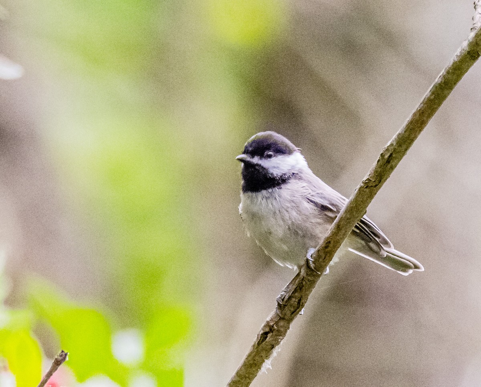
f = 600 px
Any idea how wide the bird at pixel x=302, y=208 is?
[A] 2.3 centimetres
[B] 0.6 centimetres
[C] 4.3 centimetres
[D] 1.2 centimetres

C

